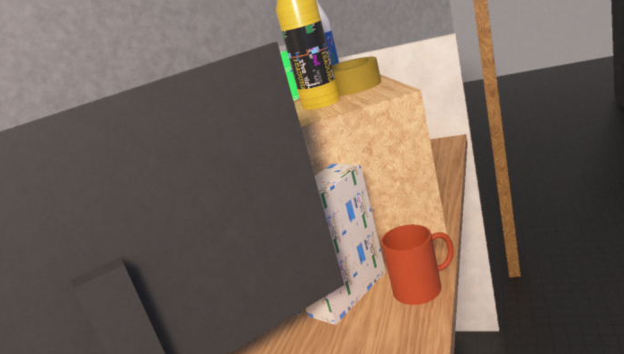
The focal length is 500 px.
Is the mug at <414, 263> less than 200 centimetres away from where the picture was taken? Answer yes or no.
Yes

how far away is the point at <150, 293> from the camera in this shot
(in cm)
It's 60.4 centimetres away.

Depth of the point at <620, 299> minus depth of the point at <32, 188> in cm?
Roughly 117.4 centimetres farther from the camera.

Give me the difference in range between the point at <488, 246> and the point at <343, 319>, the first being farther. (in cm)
Looks like 136.4 centimetres.

